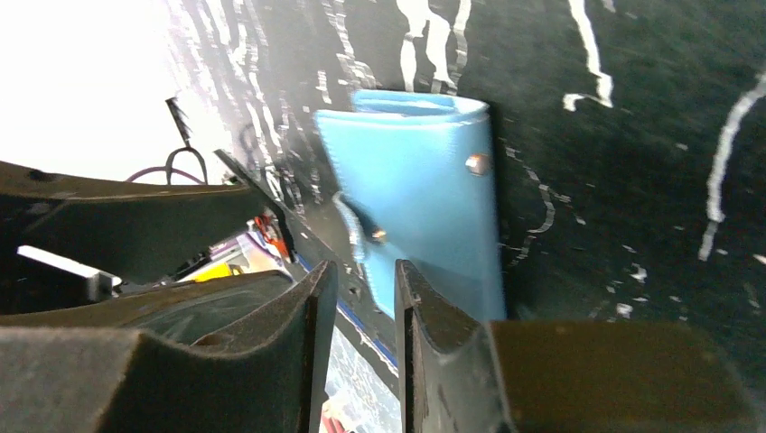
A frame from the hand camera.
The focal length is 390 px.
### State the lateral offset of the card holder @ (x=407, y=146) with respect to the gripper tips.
15 mm right

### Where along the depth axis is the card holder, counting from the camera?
121 mm

